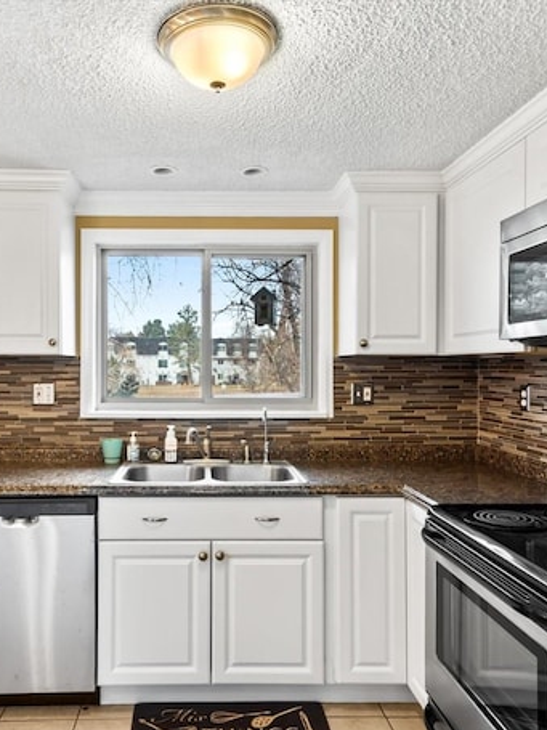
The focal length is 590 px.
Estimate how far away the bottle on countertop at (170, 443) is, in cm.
284.6
